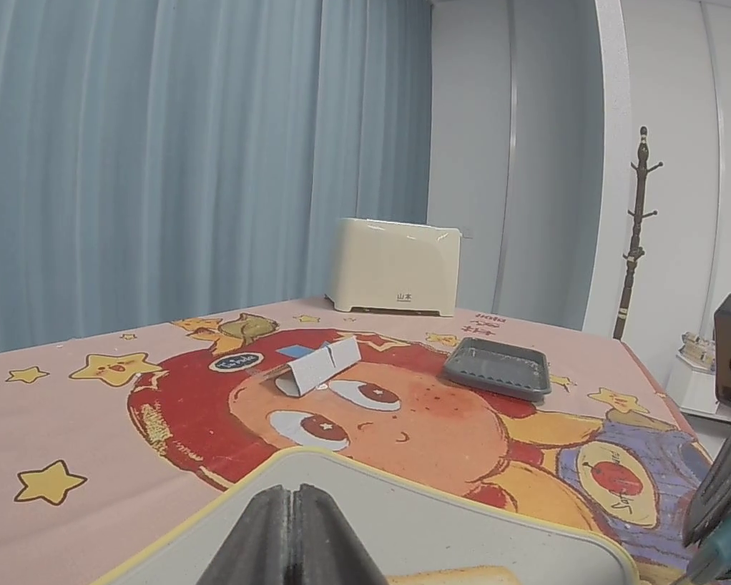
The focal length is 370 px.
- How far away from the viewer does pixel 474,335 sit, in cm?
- 57 cm.
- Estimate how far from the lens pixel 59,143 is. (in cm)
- 61 cm.
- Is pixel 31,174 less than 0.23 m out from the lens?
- No.
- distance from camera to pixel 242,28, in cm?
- 103 cm.
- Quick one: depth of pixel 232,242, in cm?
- 118 cm.
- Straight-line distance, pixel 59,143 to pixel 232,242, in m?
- 0.63 m.
